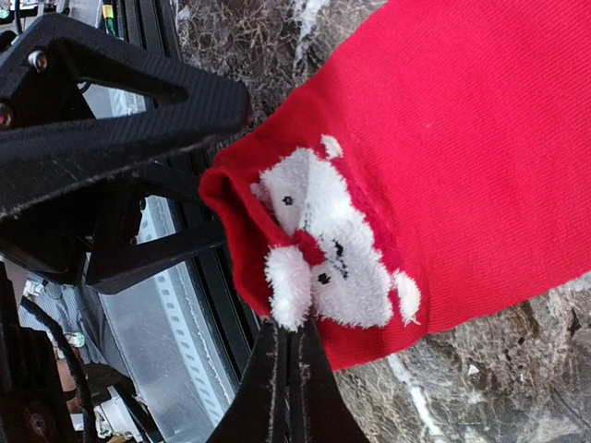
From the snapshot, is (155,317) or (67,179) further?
(155,317)

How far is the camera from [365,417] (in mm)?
113

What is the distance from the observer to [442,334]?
8.3 cm

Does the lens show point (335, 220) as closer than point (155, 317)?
Yes

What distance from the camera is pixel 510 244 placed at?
59 mm

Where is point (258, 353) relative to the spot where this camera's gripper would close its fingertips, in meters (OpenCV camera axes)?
(-0.007, -0.003, -0.019)

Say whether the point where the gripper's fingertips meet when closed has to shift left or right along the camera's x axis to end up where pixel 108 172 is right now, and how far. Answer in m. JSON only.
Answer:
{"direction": "left", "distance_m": 0.041}

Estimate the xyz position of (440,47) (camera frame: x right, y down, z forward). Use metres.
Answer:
(0.036, -0.041, 0.060)

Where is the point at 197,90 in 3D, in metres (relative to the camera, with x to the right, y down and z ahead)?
(-0.022, -0.033, 0.072)

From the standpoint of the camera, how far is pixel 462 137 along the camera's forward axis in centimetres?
6.3

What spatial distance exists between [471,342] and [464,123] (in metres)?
0.061

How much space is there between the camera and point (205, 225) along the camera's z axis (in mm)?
122

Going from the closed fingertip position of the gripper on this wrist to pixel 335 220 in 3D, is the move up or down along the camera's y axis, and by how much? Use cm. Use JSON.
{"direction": "up", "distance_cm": 3.1}

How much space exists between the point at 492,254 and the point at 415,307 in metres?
0.026

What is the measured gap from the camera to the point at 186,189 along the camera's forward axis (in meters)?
0.130

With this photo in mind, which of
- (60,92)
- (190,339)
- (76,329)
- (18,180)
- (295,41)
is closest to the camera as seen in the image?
(18,180)

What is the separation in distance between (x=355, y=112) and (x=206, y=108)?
0.039m

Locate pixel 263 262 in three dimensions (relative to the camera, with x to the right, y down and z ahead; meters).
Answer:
(-0.007, 0.012, 0.092)

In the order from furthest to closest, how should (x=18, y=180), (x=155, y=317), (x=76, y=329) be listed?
1. (x=76, y=329)
2. (x=155, y=317)
3. (x=18, y=180)

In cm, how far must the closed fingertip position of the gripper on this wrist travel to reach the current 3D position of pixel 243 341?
9.5

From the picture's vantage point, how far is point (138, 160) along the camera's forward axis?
6.5 cm

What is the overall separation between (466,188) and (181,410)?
0.367m

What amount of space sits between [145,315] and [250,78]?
263 mm

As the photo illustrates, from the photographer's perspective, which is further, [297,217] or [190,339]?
[190,339]

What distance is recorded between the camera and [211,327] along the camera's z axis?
0.621 feet

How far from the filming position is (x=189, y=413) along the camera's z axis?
0.928ft

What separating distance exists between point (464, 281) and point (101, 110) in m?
0.330
